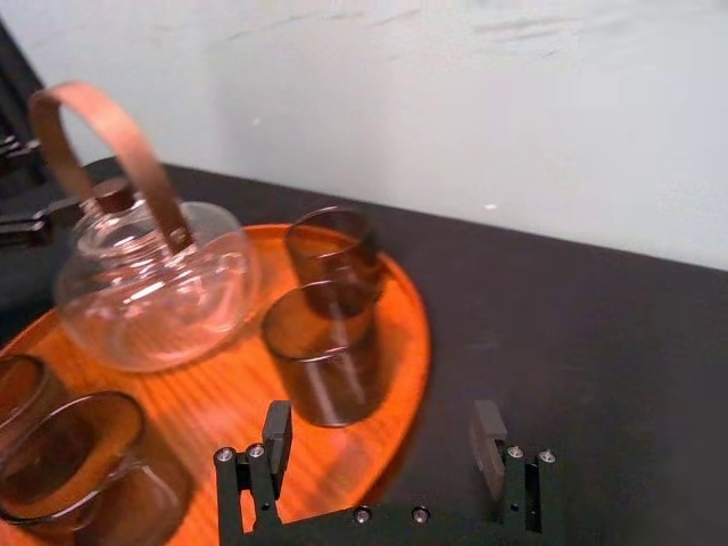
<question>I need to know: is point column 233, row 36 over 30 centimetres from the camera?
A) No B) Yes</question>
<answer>B)</answer>
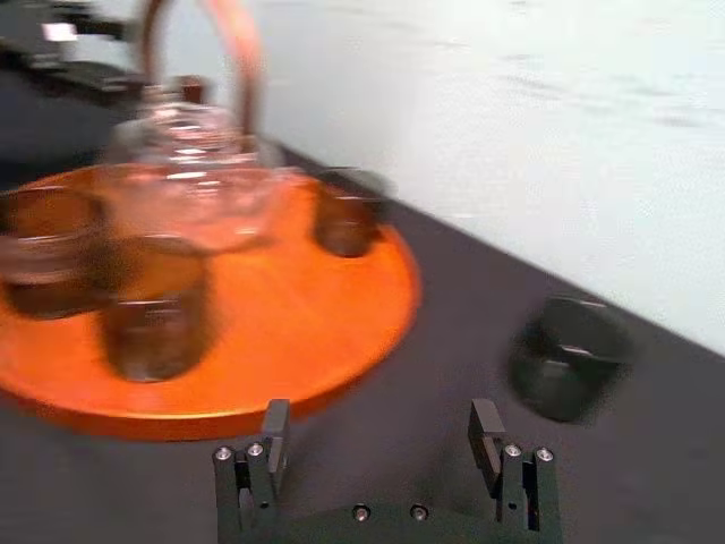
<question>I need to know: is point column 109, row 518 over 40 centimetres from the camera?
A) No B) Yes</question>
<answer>A)</answer>
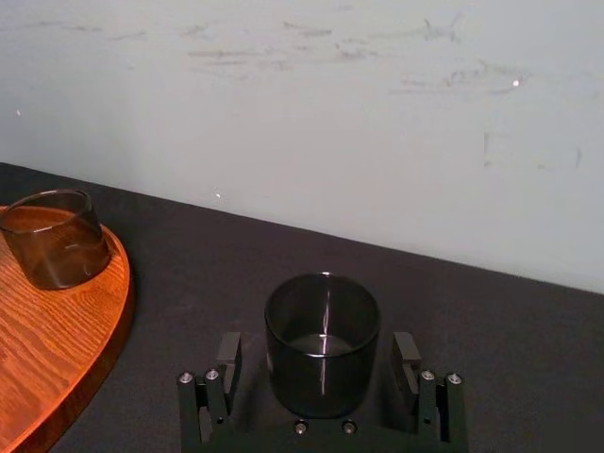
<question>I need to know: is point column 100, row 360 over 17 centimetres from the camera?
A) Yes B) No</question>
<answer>A)</answer>
